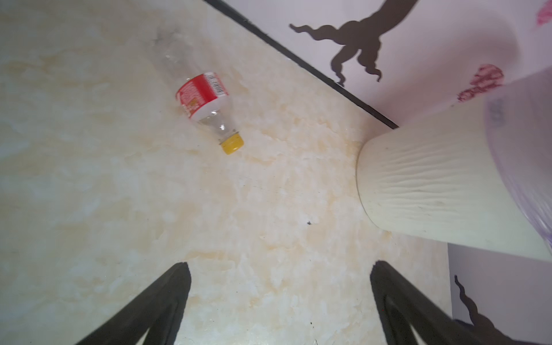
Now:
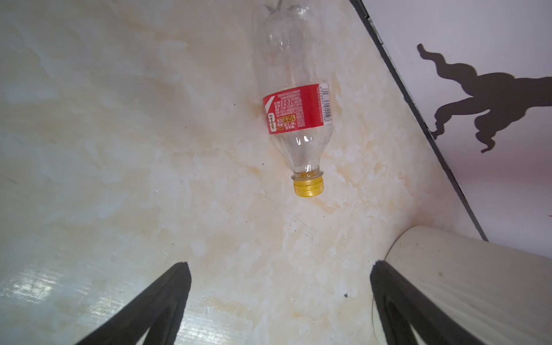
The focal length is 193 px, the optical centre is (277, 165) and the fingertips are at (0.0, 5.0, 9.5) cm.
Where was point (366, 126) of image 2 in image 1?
[274, 94]
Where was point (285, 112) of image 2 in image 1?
[189, 99]
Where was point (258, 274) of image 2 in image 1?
[225, 225]
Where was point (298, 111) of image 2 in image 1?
[196, 95]
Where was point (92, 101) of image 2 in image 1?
[55, 141]
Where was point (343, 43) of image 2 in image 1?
[230, 44]
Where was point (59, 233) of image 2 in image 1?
[60, 233]
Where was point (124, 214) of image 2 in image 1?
[103, 208]
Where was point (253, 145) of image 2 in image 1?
[185, 134]
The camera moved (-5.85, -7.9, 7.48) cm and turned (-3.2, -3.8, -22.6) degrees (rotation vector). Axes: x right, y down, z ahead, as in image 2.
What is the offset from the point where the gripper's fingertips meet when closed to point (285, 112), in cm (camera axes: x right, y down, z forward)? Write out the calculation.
Match in image 1: (189, 99)
Lens distortion: small
Corrected for the turn = (189, 99) rotated by (3.2, 3.8, 22.6) degrees = (236, 62)
Disparity in y = 62 − 112 = -50 px
Pixels from centre = 62 − 165 = -103 px
Depth = (focal length × move down − pixels from centre × move ahead) ÷ disparity = (193 × (-7.9) − (-103) × 7.48) ÷ (-50) = (-1524.7 − (-770.44)) ÷ (-50) = -754.26 ÷ (-50) = 15.1 cm
Right of the camera ≈ 0.6 cm
Down from the camera ≈ -3.9 cm
From the fingertips = (right, down, depth) − fingertips = (0.6, -3.9, 15.1) − (0.0, 5.0, 9.5) = (0.6, -8.9, 5.6) cm
Is that point where the fingertips would close? no
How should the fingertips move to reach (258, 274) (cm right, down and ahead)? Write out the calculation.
Match in image 1: (225, 225)
Lens distortion: small
Corrected for the turn = (225, 225) rotated by (3.2, 3.8, 22.6) degrees = (222, 191)
Disparity in y = 191 − 274 = -83 px
Pixels from centre = 191 − 165 = 26 px
Depth = (focal length × move down − pixels from centre × move ahead) ÷ disparity = (193 × (-7.9) − 26 × 7.48) ÷ (-83) = (-1524.7 − 194.48) ÷ (-83) = -1719.18 ÷ (-83) = 20.7 cm
Right of the camera ≈ -2.1 cm
Down from the camera ≈ 11.0 cm
From the fingertips = (right, down, depth) − fingertips = (-2.1, 11.0, 20.7) − (0.0, 5.0, 9.5) = (-2.1, 6.0, 11.2) cm
Is that point where the fingertips would close? no
